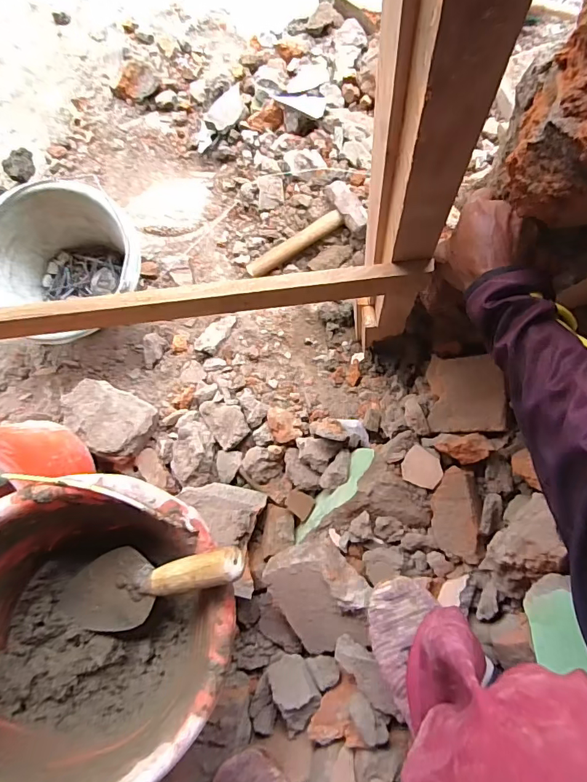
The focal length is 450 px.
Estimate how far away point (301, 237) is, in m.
0.83
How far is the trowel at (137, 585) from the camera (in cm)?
49.8
